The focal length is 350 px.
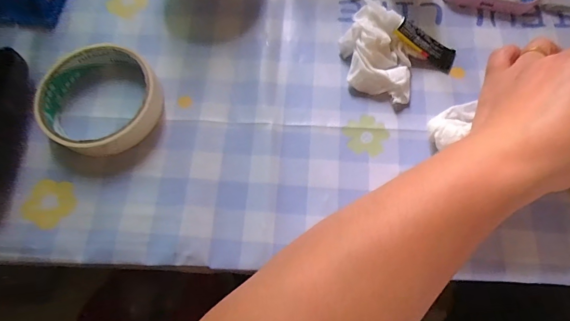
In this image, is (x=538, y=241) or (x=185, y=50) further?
(x=185, y=50)

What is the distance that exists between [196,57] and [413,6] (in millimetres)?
190

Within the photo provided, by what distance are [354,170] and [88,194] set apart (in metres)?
0.191

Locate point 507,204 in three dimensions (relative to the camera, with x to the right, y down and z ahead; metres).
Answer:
(0.115, 0.023, 0.175)

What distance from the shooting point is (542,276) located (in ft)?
0.708

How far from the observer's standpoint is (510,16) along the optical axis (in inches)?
11.05

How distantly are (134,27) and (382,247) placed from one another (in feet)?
0.884

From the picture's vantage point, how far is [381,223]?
0.178 meters

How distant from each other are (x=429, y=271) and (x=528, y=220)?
10.7cm

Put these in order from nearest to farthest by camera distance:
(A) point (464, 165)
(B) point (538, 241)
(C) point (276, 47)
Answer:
(A) point (464, 165) < (B) point (538, 241) < (C) point (276, 47)

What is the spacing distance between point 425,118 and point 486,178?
9.2cm

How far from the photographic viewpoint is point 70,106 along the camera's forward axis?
27.5 cm

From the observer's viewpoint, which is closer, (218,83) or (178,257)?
(178,257)

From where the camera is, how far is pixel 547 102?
0.610ft

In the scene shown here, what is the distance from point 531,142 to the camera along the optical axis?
178mm

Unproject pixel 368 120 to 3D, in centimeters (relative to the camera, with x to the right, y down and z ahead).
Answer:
(6.4, -3.0, 25.9)

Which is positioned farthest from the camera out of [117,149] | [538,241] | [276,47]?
[276,47]

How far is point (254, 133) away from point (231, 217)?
64mm

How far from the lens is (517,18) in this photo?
0.280m

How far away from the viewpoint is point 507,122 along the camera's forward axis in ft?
0.634

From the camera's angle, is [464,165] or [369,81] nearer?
[464,165]

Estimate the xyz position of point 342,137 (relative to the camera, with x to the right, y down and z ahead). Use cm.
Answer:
(4.3, -1.7, 25.6)

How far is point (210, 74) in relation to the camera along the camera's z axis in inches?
11.14
